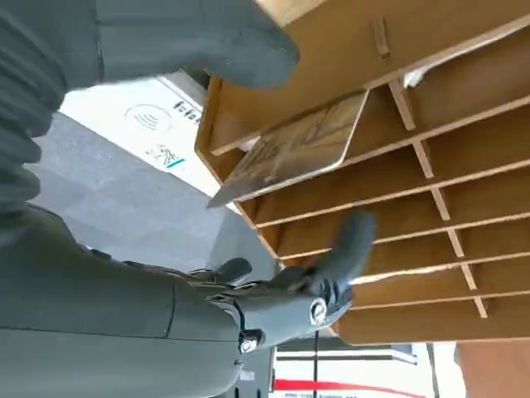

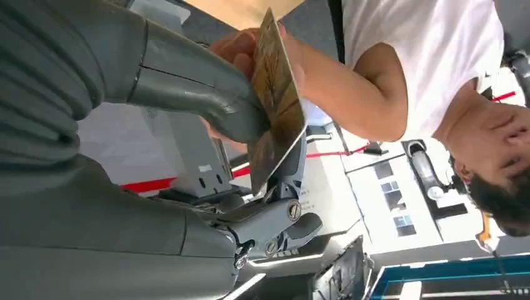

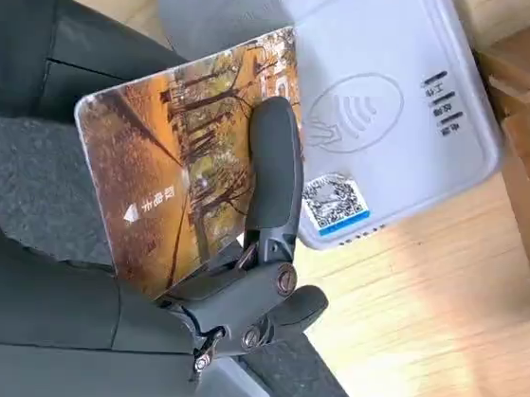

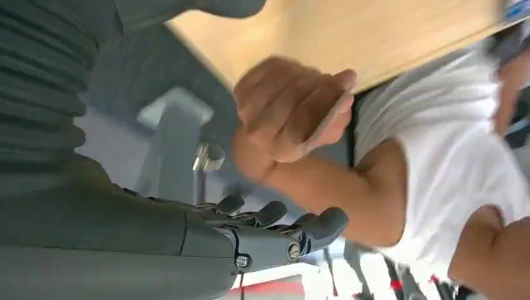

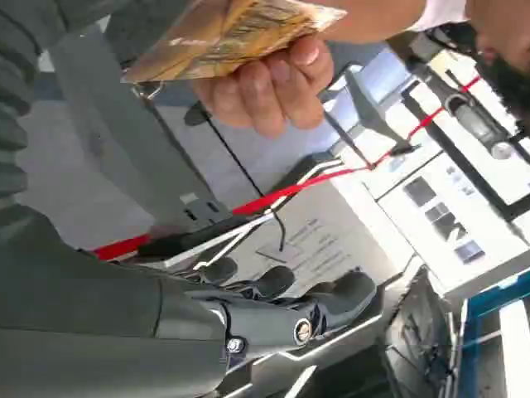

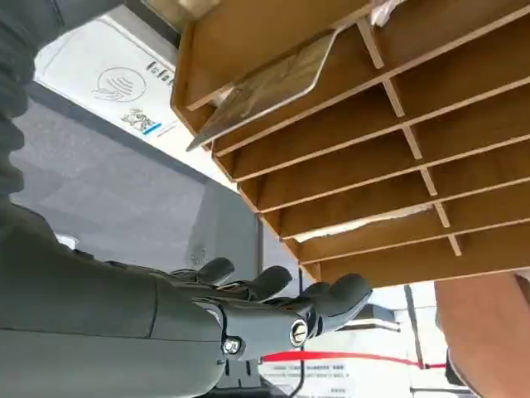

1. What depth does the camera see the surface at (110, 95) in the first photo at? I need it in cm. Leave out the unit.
21.5
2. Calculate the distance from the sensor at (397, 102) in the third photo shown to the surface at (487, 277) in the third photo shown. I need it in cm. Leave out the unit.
12.6
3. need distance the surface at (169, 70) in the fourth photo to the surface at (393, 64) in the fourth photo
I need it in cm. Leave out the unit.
112.3
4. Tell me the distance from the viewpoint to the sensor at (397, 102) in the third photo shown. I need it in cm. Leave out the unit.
14.5
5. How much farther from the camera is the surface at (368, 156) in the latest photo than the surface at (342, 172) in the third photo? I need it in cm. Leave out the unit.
4.0
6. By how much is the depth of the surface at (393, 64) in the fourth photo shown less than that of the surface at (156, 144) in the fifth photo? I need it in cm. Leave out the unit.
79.8
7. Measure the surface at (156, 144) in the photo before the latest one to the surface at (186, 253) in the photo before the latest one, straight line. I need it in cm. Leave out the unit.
45.7
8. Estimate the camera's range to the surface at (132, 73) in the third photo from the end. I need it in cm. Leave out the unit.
129.0
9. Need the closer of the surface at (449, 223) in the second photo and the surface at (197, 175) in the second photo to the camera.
surface at (197, 175) in the second photo
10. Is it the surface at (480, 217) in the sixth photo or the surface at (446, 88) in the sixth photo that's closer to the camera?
surface at (446, 88) in the sixth photo
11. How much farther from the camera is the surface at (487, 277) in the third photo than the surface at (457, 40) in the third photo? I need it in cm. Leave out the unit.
8.4
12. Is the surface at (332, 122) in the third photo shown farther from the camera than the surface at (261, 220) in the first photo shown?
No.
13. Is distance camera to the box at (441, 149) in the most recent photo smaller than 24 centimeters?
Yes.
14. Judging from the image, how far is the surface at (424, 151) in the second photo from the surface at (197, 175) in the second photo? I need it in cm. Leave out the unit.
136.2
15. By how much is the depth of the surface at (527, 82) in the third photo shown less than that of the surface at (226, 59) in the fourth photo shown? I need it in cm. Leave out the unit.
28.2
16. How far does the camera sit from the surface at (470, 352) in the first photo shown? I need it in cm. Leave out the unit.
60.0
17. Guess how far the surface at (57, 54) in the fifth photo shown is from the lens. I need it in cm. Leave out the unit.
125.3
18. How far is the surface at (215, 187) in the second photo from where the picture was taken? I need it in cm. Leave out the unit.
124.2
